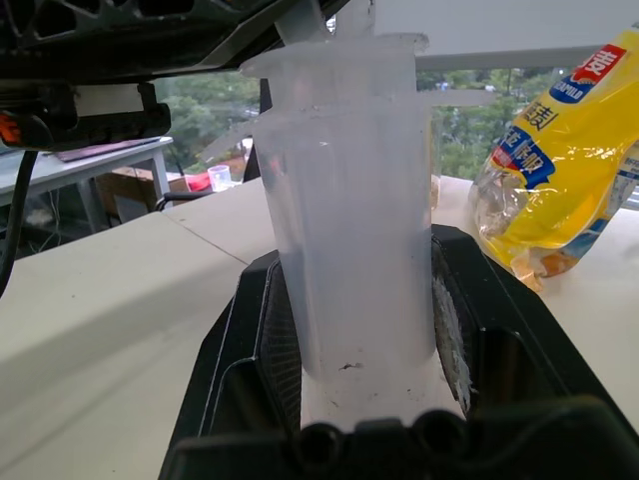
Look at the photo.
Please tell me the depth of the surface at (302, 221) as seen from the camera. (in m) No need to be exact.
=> about 0.08m
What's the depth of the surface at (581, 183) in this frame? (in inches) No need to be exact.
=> about 12in
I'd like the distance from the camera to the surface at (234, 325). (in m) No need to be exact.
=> about 0.07m
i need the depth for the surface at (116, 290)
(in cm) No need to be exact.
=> about 37cm
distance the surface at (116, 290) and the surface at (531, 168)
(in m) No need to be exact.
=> about 0.39m
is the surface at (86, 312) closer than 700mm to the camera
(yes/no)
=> yes
